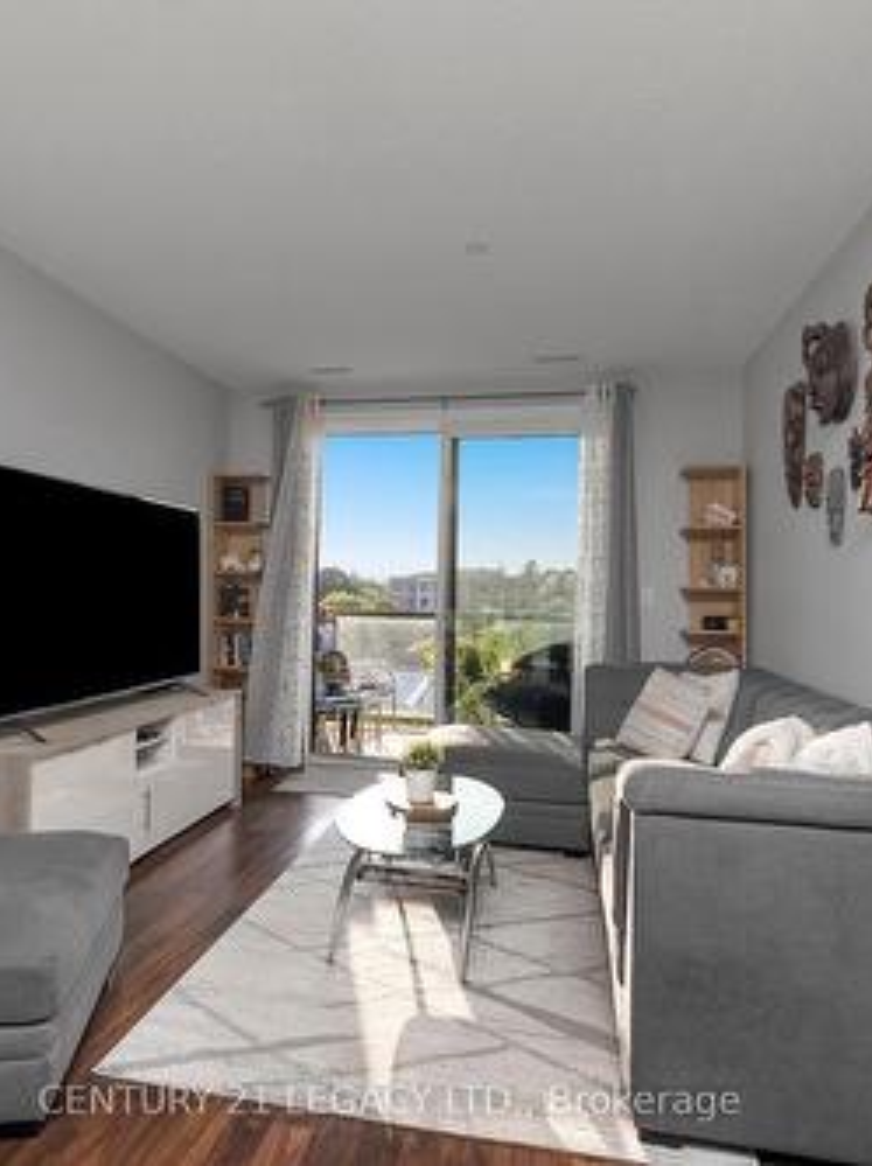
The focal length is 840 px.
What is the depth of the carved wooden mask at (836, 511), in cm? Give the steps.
Edge pixels: (837, 466), (835, 546)
Actual size ≈ 32.3 cm
Apparent size = √((837 - 835)² + (546 - 466)²) = 80 px
Depth = focal length · actual size / apparent size = 840 · 32.3 / 80 = 339.1 cm
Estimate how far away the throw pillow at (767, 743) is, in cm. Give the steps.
Edge pixels: (718, 767), (815, 730)
Actual size ≈ 28.1 cm
Apparent size = √((815 - 718)² + (767 - 730)²) = 104 px
Depth = focal length · actual size / apparent size = 840 · 28.1 / 104 = 227.0 cm
